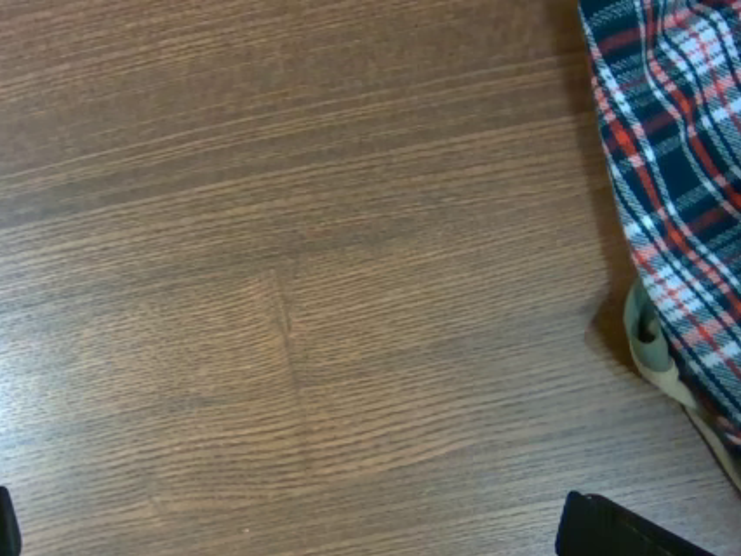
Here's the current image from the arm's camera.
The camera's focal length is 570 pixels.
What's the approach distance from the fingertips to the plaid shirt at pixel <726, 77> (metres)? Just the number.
0.196
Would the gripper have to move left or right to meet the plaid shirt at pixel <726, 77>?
right
